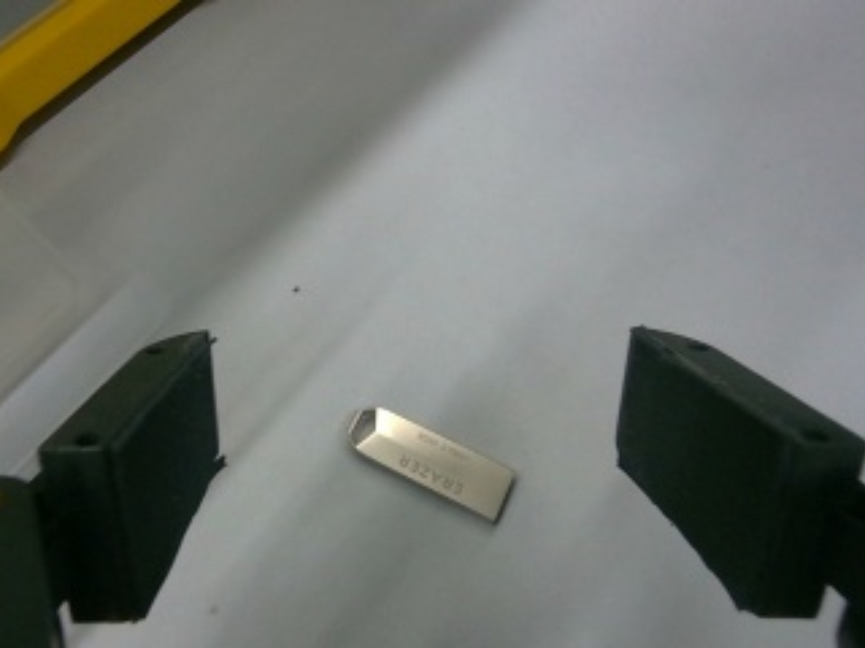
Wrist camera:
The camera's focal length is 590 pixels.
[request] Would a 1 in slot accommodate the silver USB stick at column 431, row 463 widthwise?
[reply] yes
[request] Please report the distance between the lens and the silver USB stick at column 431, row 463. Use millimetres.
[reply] approximately 130 mm
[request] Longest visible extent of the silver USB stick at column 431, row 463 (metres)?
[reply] approximately 0.038 m
